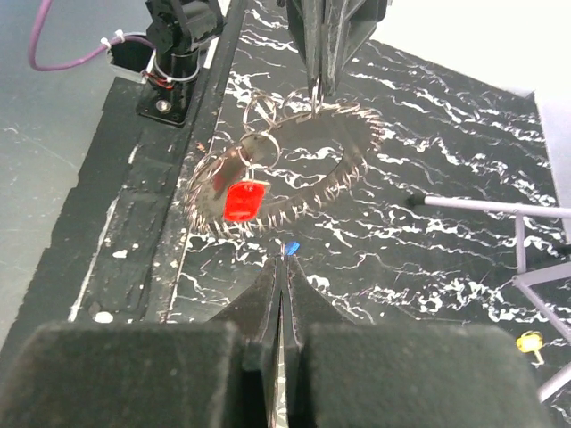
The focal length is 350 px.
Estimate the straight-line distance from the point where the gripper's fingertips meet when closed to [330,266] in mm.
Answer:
367

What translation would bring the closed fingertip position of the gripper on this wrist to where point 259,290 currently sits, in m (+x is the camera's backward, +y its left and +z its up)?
(0.047, 0.006, -0.002)

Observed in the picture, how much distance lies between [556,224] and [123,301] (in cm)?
78.6

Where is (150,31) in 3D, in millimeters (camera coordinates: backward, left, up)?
(-452, 177, 243)

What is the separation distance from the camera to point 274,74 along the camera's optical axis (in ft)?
1.992

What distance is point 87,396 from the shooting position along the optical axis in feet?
0.096

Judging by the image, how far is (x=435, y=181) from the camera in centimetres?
63.0

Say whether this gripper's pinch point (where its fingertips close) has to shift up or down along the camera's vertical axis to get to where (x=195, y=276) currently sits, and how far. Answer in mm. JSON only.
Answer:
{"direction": "down", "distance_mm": 55}

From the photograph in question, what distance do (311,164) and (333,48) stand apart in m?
0.392

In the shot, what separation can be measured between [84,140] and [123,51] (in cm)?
16.9

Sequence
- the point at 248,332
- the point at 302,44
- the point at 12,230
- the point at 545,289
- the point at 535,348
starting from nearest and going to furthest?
1. the point at 248,332
2. the point at 302,44
3. the point at 12,230
4. the point at 535,348
5. the point at 545,289

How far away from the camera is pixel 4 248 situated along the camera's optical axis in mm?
391

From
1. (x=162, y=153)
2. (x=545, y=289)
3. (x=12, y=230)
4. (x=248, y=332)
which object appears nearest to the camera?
(x=248, y=332)

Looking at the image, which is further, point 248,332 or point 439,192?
point 439,192

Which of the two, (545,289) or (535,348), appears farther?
(545,289)

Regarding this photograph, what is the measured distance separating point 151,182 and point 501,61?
0.802 m

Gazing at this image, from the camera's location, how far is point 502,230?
0.637m

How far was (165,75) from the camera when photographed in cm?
51.5

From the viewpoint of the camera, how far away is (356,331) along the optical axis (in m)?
0.033

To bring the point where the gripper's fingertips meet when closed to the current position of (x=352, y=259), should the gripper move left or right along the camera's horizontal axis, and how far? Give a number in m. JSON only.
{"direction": "right", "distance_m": 0.101}

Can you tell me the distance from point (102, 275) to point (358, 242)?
35.1 cm

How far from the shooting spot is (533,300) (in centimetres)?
50.8

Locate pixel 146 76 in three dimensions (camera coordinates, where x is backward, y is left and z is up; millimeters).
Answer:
(-523, 210, 213)

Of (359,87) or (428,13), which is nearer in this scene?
(359,87)

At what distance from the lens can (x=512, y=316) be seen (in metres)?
0.573

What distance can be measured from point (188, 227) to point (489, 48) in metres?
0.754

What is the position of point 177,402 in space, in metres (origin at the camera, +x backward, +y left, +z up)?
(-0.029, 0.009, -0.015)
